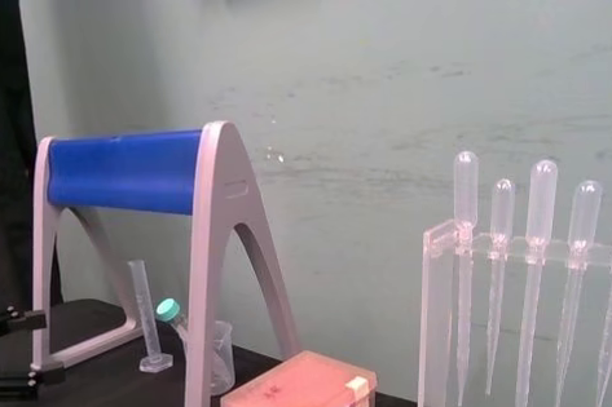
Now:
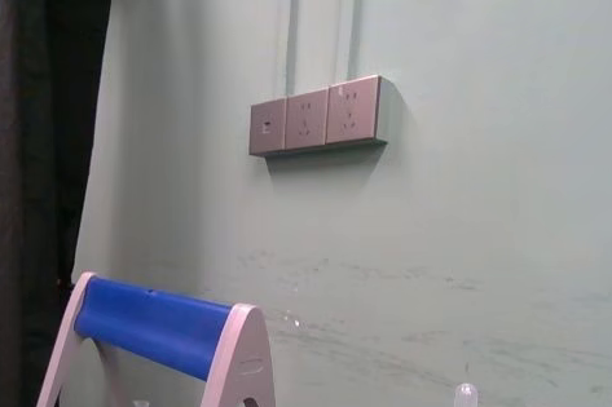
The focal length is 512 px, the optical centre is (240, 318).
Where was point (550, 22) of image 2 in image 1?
out of view
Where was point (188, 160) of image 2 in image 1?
[128, 0]
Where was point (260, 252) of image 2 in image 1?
[228, 89]
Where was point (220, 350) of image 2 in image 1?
[199, 175]
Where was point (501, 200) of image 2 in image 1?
out of view
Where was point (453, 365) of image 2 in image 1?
[449, 164]
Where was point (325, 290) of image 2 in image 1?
[304, 114]
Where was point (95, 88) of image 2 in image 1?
out of view
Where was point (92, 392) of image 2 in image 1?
[92, 279]
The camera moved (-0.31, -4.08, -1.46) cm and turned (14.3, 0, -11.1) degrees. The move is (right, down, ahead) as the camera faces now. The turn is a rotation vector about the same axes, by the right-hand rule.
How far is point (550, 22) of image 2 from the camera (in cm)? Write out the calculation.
In image 1: out of view, so can't triangulate
Depth by eye ~ 58.4 cm
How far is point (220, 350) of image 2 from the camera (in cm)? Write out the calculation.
In image 1: (199, 175)
Lens distortion: small
With the camera's turn undone = (199, 175) rotated by (-14.3, 0, 11.1) degrees = (216, 301)
Parallax in y = 301 - 350 = -49 px
Pixels from centre = 301 - 318 = -17 px
Depth = (focal length * move down - pixels from centre * move ahead) / parallax = (512 * (-4.08) - (-17) * (-1.46)) / (-49) = (-2088.96 - 24.82) / (-49) = -2113.78 / (-49) = 43.1 cm
